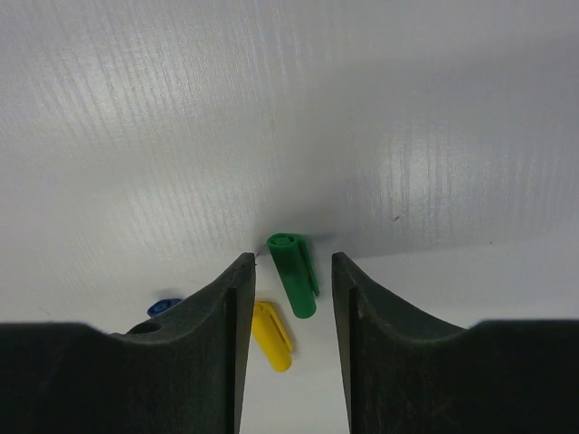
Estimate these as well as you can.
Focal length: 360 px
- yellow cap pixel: (271, 334)
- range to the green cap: 14.8 centimetres
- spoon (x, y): Spoon not found
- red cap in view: False
